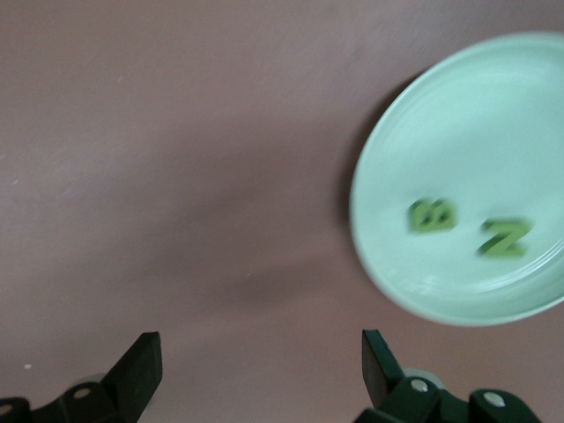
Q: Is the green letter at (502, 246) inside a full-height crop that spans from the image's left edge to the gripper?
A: No.
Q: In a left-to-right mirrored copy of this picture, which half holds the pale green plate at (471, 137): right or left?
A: Left.
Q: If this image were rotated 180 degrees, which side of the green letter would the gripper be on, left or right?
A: Right.
